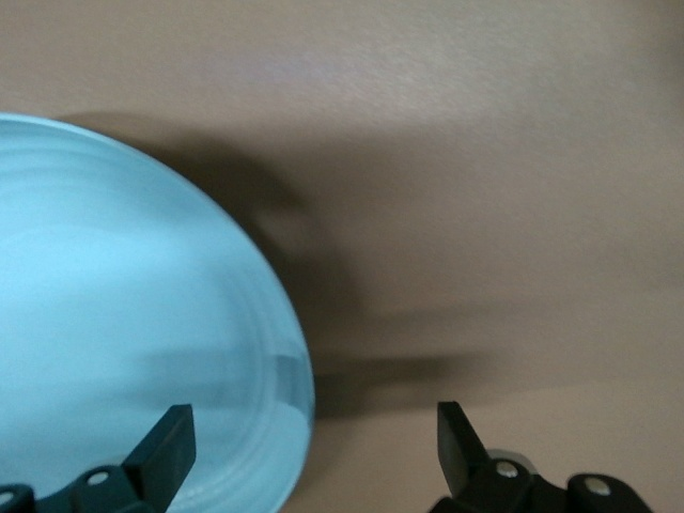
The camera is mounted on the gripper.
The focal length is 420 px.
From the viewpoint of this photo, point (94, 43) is 14 centimeters away.
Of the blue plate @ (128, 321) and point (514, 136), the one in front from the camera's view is point (514, 136).
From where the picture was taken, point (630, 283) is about 16 centimeters away.
